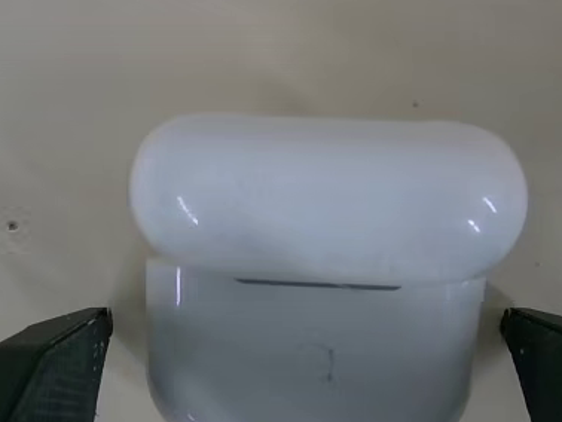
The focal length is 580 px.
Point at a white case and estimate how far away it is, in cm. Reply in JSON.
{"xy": [321, 280], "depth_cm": 7.8}
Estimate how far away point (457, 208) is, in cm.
7.2
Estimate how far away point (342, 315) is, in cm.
8.3
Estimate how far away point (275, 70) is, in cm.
10.1
